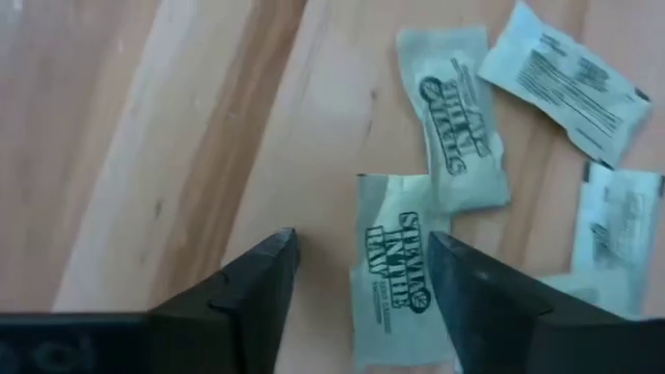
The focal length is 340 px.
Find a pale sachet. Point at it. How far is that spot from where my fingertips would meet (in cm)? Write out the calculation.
Where the fingertips would meet: pixel (366, 248), depth ≈ 11.0 cm
Pale sachet: pixel (440, 55), depth ≈ 10.8 cm
Ahead = object depth - fingertip depth = 10.8 - 11.0 = -0.2 cm
Right of the fingertips ≈ 2.4 cm
Down from the fingertips ≈ -6.2 cm
Straight-line distance = √(ahead² + right² + down²) = √((-0.2)² + 2.4² + (-6.2)²) = 6.7 cm
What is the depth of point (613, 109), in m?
0.116
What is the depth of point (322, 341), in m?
0.106
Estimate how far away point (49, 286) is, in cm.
9.6
